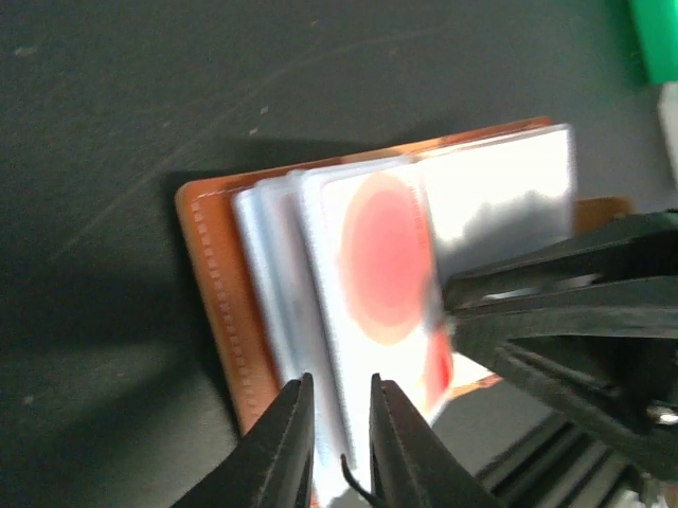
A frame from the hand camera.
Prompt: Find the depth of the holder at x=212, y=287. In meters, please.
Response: 0.103 meters

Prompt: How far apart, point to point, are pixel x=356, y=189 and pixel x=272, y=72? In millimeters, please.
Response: 45 millimeters

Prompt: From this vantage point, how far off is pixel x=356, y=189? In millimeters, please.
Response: 116 millimeters

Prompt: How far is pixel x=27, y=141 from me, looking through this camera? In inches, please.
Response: 3.4 inches

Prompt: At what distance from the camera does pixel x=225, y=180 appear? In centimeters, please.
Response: 10.6 centimeters

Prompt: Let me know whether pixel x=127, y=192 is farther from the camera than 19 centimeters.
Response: No

